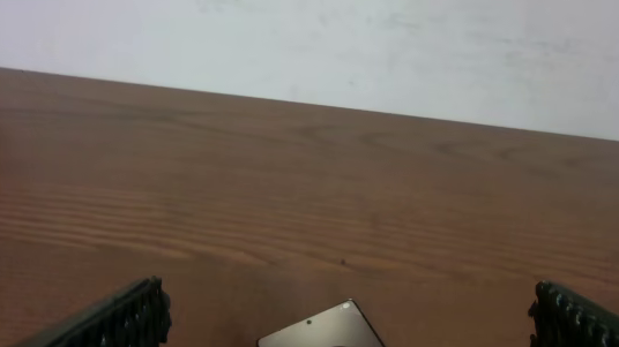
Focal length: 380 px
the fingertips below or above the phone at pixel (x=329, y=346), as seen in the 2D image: above
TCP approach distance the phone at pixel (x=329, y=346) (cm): 9.9
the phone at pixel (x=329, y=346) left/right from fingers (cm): 1.8 left
